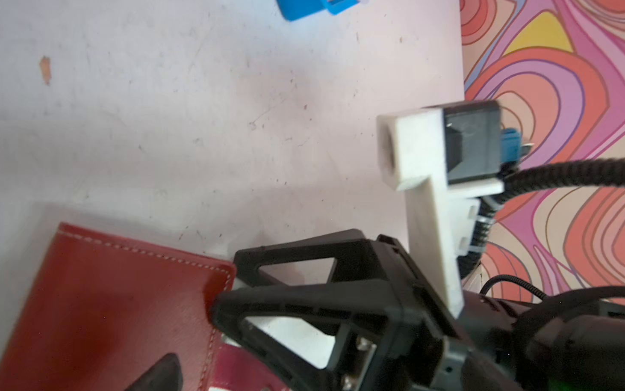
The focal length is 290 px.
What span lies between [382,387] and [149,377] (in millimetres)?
90

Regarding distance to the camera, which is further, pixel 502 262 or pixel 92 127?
pixel 502 262

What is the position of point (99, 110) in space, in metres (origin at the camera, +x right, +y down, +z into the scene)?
(-0.088, -0.033, 0.123)

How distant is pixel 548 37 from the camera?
0.560 meters

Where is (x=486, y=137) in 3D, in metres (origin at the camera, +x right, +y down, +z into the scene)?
(0.068, -0.021, 0.110)

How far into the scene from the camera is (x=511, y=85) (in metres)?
0.603

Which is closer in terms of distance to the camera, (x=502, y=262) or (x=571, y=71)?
(x=571, y=71)

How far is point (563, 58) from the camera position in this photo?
0.546 m

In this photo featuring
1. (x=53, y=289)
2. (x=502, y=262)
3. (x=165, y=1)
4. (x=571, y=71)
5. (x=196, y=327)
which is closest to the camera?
(x=53, y=289)

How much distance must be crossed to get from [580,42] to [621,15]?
0.059 metres

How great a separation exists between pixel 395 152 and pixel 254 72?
0.380 ft

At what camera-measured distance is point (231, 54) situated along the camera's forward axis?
0.173 metres

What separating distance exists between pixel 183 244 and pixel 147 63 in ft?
0.267

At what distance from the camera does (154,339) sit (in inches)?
4.47

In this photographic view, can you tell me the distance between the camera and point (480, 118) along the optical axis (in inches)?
4.26

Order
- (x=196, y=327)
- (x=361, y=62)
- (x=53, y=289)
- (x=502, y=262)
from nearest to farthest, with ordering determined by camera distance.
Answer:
(x=53, y=289) < (x=196, y=327) < (x=361, y=62) < (x=502, y=262)

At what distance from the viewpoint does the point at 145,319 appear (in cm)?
11.2

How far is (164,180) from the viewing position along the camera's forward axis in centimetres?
14.0

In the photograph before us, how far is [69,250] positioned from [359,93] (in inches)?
9.65

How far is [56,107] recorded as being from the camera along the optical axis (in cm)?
11.3

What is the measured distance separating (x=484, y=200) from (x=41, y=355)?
179 millimetres

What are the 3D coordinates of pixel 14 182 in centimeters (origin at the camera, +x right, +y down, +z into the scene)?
(-10.3, -0.4, 10.3)

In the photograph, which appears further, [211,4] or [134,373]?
[211,4]
